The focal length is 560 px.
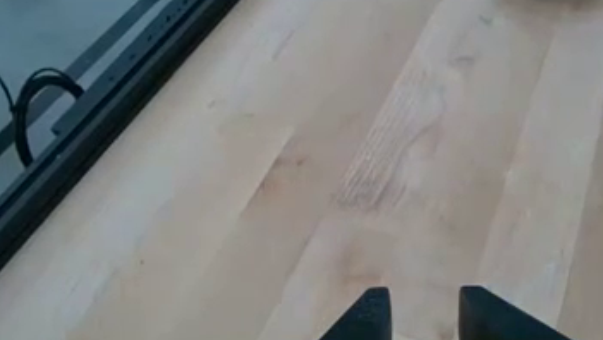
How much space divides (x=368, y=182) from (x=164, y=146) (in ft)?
0.456

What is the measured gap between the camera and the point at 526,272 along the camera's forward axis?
11.04 inches

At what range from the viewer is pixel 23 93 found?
1349 mm

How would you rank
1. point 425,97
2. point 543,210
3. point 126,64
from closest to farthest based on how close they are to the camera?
point 543,210 → point 425,97 → point 126,64

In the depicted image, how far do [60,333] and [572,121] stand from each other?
32.5 cm

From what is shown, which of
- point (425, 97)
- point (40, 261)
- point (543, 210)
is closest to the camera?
point (543, 210)

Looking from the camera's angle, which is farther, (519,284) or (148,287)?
(148,287)

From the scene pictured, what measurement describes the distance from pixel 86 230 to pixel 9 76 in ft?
5.740

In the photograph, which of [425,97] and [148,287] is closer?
[148,287]

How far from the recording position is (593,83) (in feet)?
1.194

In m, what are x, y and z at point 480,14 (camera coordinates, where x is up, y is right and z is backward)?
(0.121, 0.139, -0.428)

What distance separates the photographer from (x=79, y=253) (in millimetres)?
334

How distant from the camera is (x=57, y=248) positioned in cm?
33.8

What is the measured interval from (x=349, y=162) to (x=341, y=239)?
0.188 ft

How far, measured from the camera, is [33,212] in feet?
1.143

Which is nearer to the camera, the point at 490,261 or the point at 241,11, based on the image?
the point at 490,261

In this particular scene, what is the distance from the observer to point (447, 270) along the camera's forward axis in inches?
11.36

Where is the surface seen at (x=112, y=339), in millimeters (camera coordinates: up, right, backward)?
(-87, -96, -293)

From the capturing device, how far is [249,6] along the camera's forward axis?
473 mm

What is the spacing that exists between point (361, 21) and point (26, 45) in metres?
1.825

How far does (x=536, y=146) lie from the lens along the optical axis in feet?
1.098

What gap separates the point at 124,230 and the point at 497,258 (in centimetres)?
21.5

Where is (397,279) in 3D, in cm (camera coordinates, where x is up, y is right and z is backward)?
(-5.8, 5.1, -29.0)
